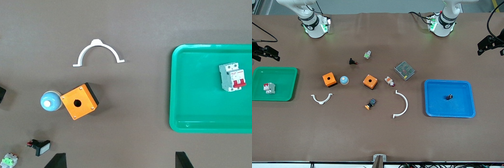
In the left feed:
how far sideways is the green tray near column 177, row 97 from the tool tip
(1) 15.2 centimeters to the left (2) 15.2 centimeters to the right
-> 2
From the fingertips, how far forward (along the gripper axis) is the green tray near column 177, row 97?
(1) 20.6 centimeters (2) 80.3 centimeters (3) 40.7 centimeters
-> 3
